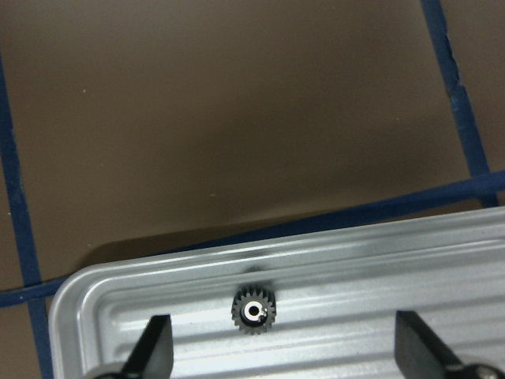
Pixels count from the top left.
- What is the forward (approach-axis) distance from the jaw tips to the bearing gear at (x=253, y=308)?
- 23 millimetres
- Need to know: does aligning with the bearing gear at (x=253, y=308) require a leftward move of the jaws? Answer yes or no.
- Yes
